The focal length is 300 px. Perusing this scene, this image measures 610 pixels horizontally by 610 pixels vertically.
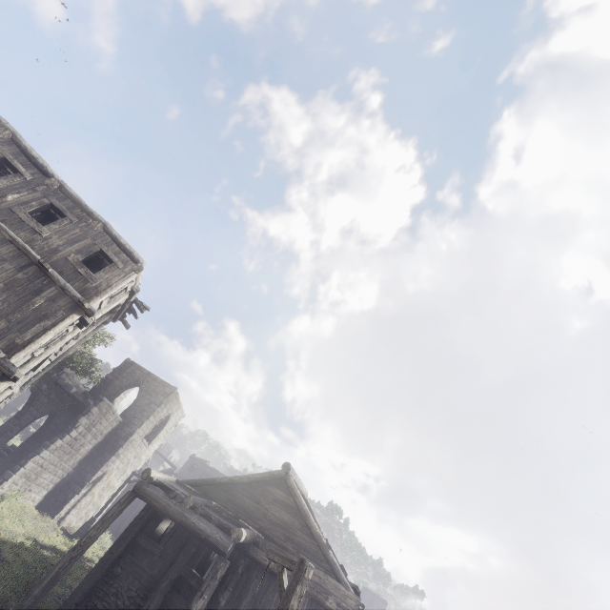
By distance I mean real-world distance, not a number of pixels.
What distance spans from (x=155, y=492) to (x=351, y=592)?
26.7 ft

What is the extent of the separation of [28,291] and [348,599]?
15636mm

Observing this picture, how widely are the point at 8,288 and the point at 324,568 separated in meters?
15.1

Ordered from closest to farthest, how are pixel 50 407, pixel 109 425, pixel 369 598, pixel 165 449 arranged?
pixel 50 407
pixel 109 425
pixel 369 598
pixel 165 449

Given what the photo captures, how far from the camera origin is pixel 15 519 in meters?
17.3

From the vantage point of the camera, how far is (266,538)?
12484mm

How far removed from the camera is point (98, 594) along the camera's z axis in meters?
11.2

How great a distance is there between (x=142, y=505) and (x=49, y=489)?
1702cm

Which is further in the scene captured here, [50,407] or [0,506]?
[50,407]

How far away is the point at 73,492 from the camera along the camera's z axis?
21688mm

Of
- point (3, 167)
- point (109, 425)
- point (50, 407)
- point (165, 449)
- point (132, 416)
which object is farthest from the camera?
point (165, 449)

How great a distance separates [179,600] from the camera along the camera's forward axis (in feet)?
35.9

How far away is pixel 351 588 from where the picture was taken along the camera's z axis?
11.3m

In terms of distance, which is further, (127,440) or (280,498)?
(127,440)

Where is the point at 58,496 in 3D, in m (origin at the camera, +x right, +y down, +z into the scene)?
(-17.29, 13.41, 21.41)

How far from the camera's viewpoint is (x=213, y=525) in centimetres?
1103

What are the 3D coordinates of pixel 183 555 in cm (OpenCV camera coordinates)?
(-468, 963, 1174)

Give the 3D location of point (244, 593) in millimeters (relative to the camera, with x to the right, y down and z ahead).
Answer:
(-2214, 10546, 11156)

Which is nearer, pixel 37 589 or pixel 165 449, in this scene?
pixel 37 589

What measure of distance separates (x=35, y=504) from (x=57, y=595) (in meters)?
11.1

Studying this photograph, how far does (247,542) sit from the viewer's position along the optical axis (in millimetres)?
11602

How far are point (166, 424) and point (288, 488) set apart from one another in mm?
20328

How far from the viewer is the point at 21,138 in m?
11.9
